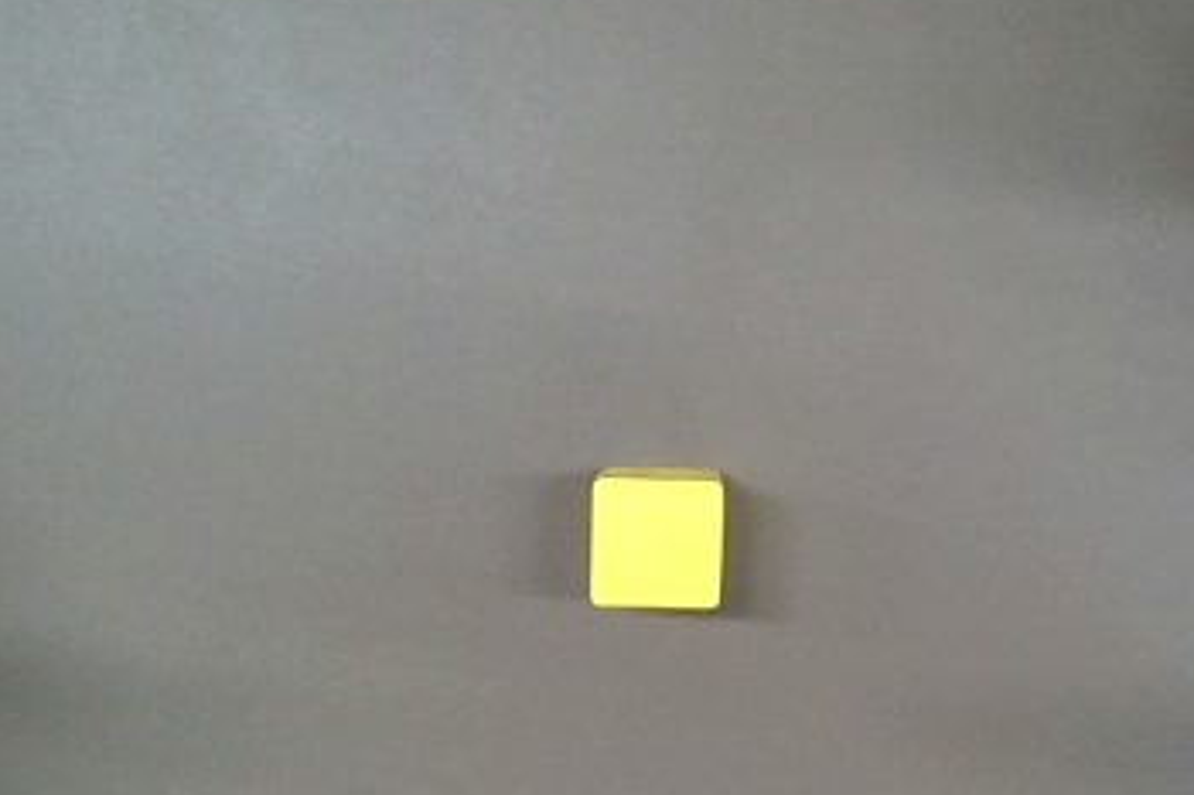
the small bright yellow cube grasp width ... 49 mm
